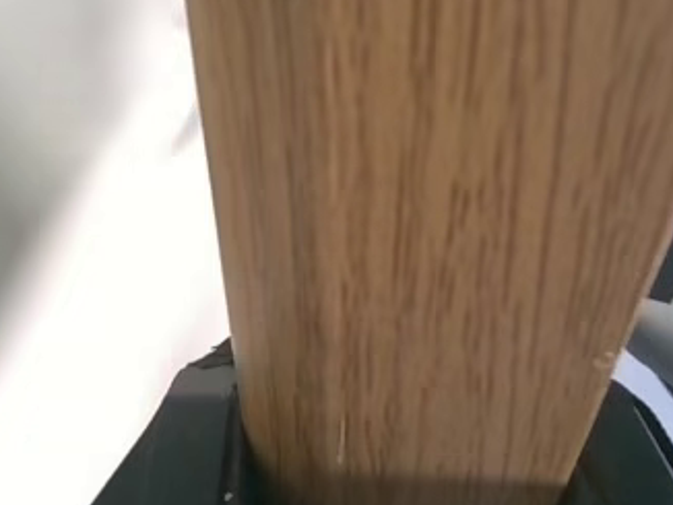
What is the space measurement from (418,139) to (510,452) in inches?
1.12

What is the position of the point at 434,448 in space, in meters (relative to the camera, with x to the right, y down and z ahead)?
(0.008, 0.016, 0.064)

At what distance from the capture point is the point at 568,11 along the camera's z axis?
0.047 metres

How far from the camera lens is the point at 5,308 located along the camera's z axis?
0.219m

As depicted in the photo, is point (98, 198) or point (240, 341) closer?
point (240, 341)

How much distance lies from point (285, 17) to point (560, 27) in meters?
0.016

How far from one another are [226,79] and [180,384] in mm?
36

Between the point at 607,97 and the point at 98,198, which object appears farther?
the point at 98,198

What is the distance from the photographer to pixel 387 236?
0.054m

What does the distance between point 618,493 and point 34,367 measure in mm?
199

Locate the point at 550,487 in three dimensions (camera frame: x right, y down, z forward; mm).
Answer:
(18, 20, 68)

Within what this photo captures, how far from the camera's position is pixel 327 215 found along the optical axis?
2.10 inches

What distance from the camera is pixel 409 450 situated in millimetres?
65

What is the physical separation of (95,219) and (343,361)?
21.8 cm

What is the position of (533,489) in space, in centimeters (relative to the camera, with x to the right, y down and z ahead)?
(1.6, 2.0, 6.8)

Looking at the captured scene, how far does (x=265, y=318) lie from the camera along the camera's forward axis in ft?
0.195

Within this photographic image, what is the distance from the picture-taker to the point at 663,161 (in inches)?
2.03

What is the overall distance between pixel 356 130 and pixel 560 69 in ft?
0.041

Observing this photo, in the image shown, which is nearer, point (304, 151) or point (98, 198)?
point (304, 151)

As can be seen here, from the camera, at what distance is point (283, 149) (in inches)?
2.03

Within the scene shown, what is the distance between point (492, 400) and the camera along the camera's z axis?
0.061 meters
